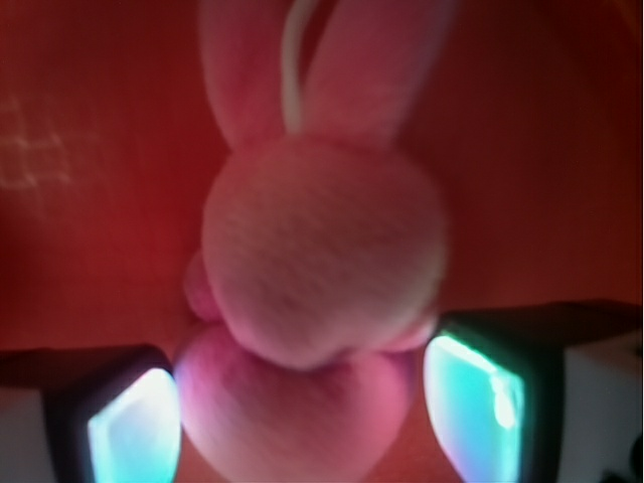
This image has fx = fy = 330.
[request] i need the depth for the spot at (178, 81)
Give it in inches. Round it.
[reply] ~3 inches
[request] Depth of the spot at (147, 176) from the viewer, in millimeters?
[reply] ~76 millimeters
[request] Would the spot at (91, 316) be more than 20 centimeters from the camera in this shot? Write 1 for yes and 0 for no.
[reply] 0
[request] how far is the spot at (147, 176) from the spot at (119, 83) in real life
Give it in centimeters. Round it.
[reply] ~2 centimeters
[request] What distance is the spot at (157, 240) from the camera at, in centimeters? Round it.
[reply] ~8 centimeters
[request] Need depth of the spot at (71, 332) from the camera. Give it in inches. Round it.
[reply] ~3 inches
